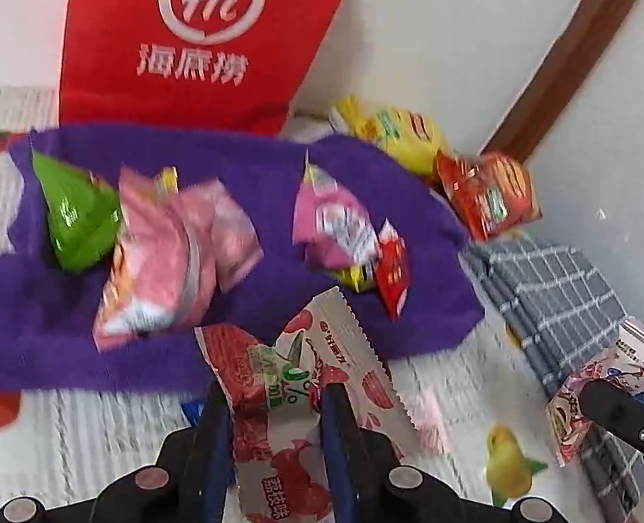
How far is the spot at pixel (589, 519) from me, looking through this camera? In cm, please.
about 28.7 cm
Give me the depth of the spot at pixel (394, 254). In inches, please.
about 13.6 in
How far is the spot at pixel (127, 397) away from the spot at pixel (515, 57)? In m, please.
about 0.712 m
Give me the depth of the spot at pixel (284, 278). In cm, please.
about 32.8 cm
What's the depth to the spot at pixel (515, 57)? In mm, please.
about 609 mm
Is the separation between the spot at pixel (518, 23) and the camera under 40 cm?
no
